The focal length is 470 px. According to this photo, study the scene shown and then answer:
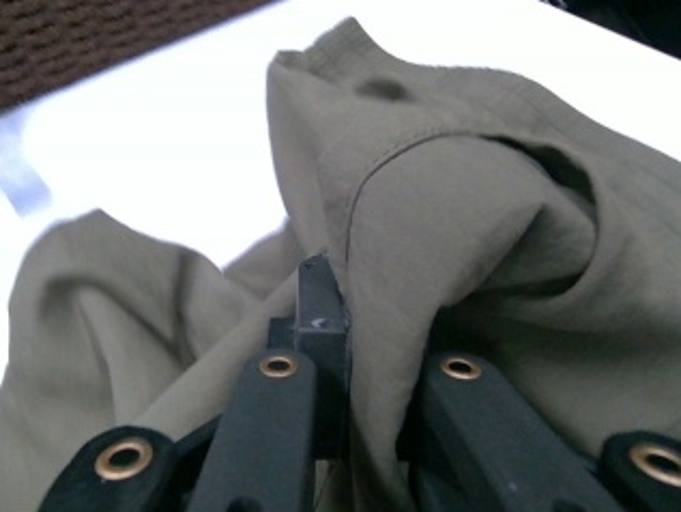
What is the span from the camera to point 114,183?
268 mm

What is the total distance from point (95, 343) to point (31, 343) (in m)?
0.027

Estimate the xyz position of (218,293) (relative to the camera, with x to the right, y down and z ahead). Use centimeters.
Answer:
(-5.3, 1.6, 19.8)

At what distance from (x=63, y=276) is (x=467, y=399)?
190 mm

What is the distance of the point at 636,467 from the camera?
55 millimetres

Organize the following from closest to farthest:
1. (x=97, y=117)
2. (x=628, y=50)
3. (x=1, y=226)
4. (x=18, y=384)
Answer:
(x=18, y=384) → (x=1, y=226) → (x=97, y=117) → (x=628, y=50)

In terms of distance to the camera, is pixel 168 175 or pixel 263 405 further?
pixel 168 175

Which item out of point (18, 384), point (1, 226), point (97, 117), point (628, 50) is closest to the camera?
point (18, 384)

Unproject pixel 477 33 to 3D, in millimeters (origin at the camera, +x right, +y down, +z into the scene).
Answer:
(105, -172, 371)

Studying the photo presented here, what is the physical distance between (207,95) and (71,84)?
10.2 centimetres

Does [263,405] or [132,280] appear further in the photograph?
[132,280]

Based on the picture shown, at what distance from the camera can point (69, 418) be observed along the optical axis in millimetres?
168

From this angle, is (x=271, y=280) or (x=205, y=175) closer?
(x=271, y=280)

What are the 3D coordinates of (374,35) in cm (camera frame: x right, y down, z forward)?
(2.6, -17.2, 36.8)

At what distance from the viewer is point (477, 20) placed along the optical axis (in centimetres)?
38.3

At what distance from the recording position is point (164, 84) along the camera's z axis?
0.325 meters

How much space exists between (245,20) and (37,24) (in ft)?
0.518

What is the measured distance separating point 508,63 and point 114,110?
280 mm

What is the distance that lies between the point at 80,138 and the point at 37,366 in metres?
0.174

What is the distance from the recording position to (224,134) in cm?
29.5

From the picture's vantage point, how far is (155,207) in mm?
257

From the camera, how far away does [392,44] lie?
1.180 ft

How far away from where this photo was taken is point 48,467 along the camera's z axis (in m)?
0.158
